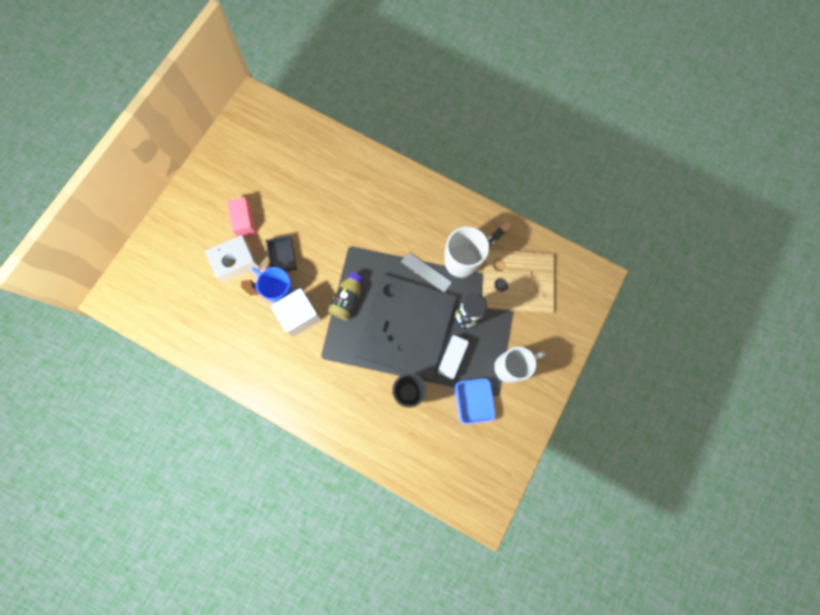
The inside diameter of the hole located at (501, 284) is 3.6 cm.
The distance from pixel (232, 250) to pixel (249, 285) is 10.4 cm.
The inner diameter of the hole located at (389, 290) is 3.2 cm.
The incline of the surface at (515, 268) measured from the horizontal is 0 deg.
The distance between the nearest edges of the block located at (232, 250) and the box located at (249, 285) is 3.9 cm.
